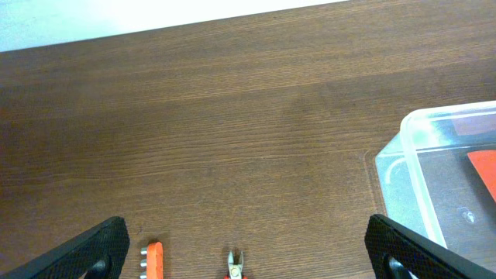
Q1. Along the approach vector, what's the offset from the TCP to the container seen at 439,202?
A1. 15.1 centimeters

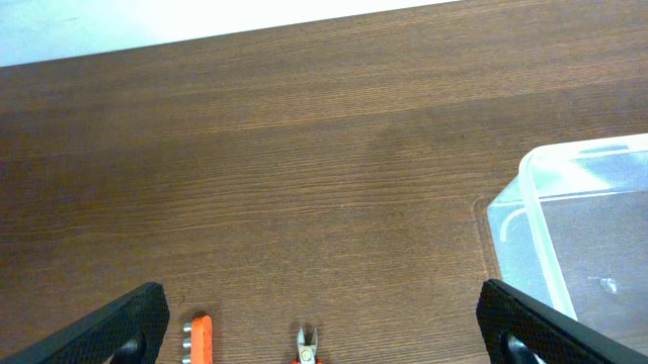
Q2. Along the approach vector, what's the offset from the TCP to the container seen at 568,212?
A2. 18.5 centimeters

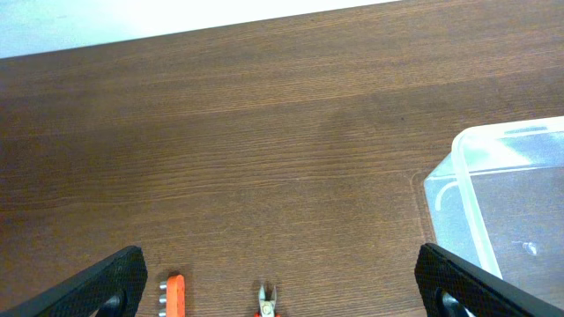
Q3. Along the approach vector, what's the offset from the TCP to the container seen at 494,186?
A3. 18.4 centimeters

